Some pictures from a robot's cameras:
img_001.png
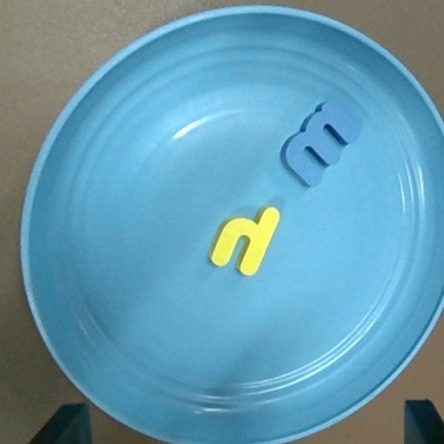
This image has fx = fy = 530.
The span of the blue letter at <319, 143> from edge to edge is 23 mm.
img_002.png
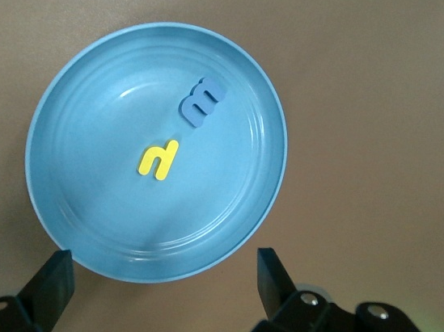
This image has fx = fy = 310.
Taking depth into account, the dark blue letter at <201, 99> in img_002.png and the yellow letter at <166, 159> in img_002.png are 54 mm apart.
